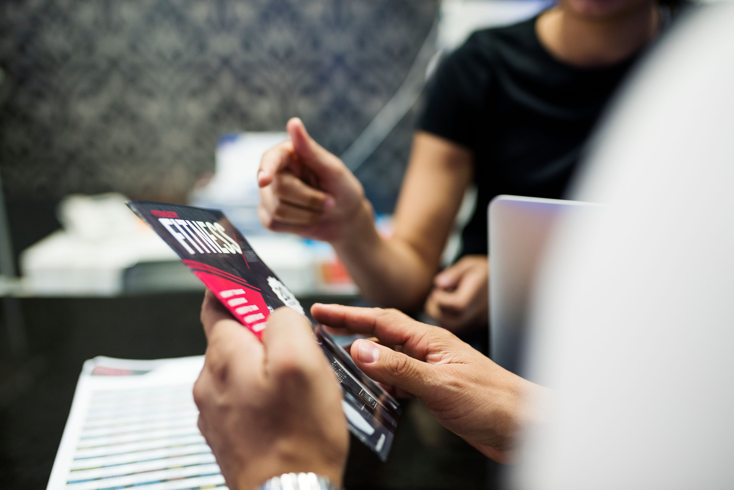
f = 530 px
<question>Estimate the camera's range to the silver laptop.</question>
<answer>~605 mm</answer>
